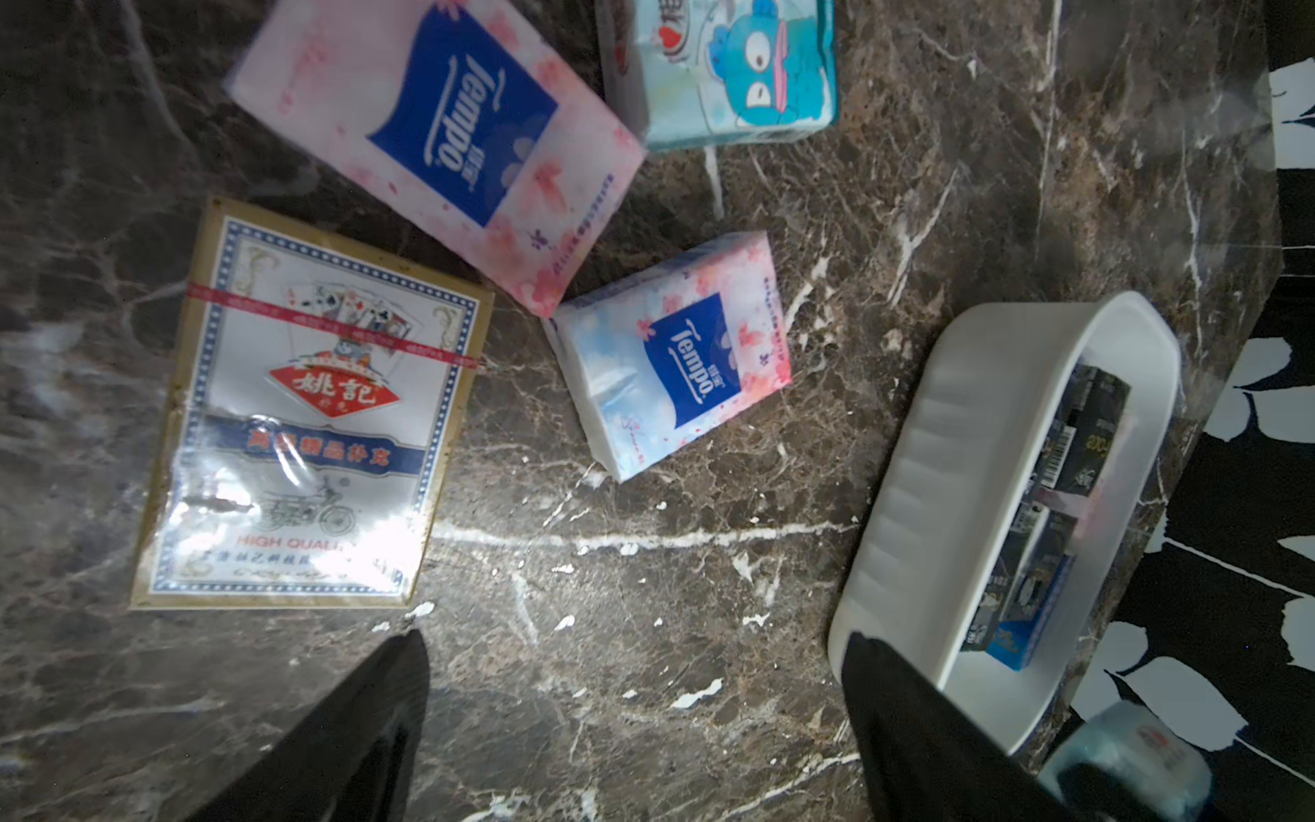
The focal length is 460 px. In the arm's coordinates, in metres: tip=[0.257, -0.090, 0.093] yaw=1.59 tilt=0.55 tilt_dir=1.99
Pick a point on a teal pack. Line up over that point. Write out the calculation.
Teal pack: at (714, 70)
Where the gripper would land: (533, 499)
Error right in the image: about 0.049 m
Error up in the image: about 0.122 m
Image right, in the arm's axes = (cos(yaw), sin(yaw)) = (cos(1.59), sin(1.59)) = (-0.019, 1.000)
Image up, in the arm's axes = (-sin(yaw), cos(yaw)) = (-1.000, -0.019)
Move = error right * image right + error up * image up = 0.049 * (-0.019, 1.000) + 0.122 * (-1.000, -0.019) = (-0.123, 0.047) m
New position = tip + move = (0.257, -0.090) + (-0.123, 0.047) = (0.134, -0.043) m
Length of the move = sqrt((-0.123)^2 + 0.047^2) = 0.132 m
Lined up before the move (within 0.02 m)? 0.132 >= 0.02, so no
